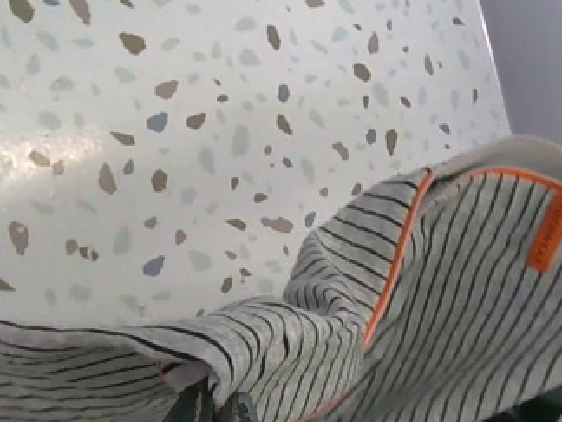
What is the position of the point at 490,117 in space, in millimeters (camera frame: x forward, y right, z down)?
(736, 220, -97)

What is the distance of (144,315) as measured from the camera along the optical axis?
0.455 metres

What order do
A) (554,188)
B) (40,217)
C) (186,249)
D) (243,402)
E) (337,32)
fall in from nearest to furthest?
(243,402) < (554,188) < (40,217) < (186,249) < (337,32)

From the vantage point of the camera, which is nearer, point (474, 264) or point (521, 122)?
point (474, 264)

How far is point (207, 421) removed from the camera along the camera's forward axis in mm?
116

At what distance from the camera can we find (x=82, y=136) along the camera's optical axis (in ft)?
1.478

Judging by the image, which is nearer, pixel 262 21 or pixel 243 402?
pixel 243 402

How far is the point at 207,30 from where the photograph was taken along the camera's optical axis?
527mm

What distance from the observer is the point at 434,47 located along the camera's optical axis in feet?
2.276

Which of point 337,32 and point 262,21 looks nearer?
point 262,21

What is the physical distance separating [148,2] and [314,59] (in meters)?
0.155

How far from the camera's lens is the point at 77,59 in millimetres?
458

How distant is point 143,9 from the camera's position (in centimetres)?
49.5

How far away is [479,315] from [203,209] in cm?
31.6

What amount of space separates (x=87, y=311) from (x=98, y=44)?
0.181m

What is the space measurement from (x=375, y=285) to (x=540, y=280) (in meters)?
0.052

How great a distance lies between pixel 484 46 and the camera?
0.747 meters

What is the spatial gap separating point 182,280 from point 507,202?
0.317 m

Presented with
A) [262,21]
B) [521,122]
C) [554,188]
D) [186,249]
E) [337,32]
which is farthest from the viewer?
[521,122]

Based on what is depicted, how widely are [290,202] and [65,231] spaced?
0.189 meters

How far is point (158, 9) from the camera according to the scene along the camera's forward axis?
1.652 ft

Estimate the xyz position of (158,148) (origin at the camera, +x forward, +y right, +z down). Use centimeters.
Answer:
(48.4, -8.7, -4.3)

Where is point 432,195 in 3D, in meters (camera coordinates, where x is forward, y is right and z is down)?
(0.195, 0.043, -0.004)
